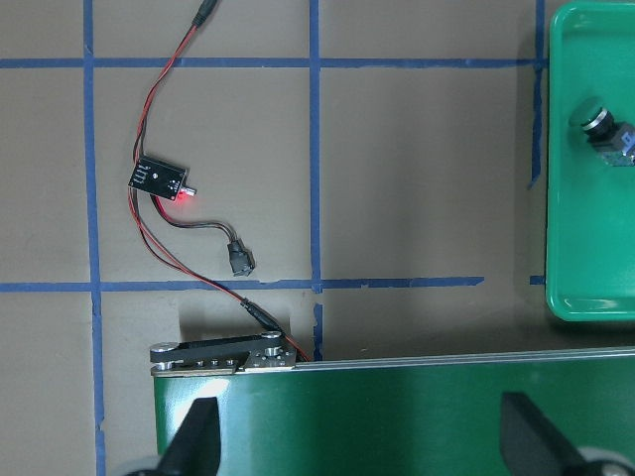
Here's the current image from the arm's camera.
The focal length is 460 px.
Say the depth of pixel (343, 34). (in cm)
I'd say 49.3 cm.
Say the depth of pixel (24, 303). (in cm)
I'd say 49.5 cm.
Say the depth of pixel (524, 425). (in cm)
I'd say 12.7 cm.
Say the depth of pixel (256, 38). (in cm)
I'd say 49.0 cm.
